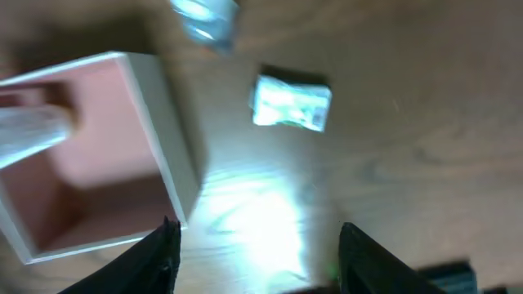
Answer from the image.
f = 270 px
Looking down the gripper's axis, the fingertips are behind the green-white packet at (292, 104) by 229 millimeters.
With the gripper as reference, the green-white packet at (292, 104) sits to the right.
